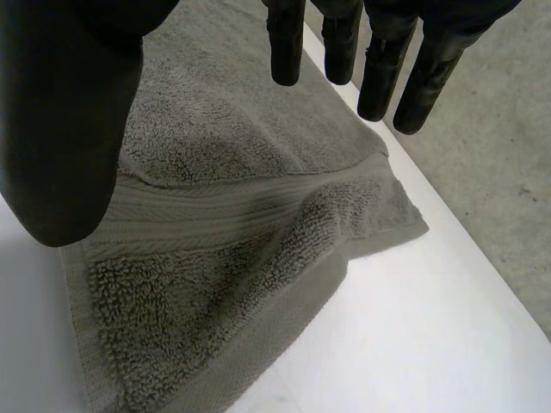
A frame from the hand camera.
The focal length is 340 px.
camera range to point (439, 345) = 27 cm
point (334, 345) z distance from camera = 19 cm
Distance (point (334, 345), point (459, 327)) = 19 cm
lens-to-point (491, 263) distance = 58 cm
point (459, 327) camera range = 32 cm
